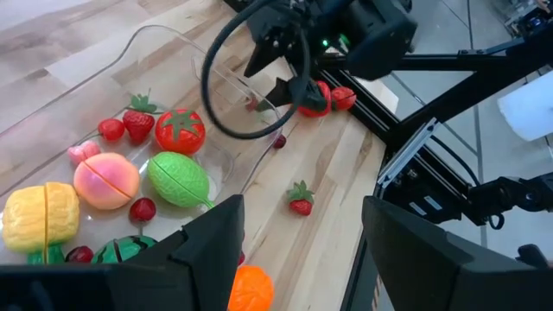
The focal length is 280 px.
TCP lateral offset to the tomato seen at column 180, row 130: left 117 mm
end effector tip to the green fruit seen at column 180, row 179 distance: 202 mm
the yellow fruit seen at column 36, row 216 vertical misalignment, end effector frame: down 58 mm
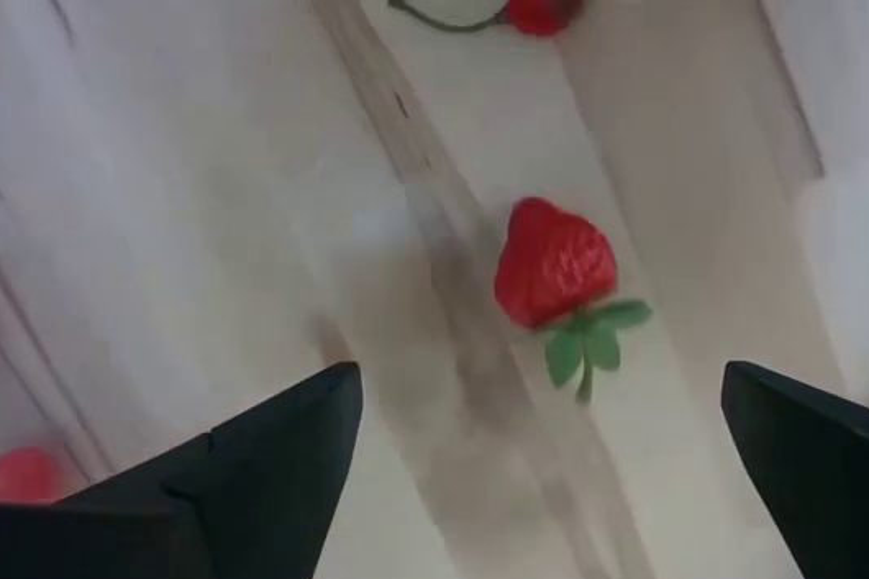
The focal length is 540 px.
end effector tip to the red strawberry seen at column 553, row 266 distance: 31 mm
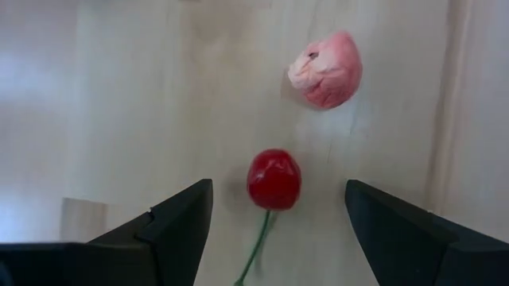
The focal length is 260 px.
end effector tip to the pink fruit seen at column 327, row 69 distance: 52 mm
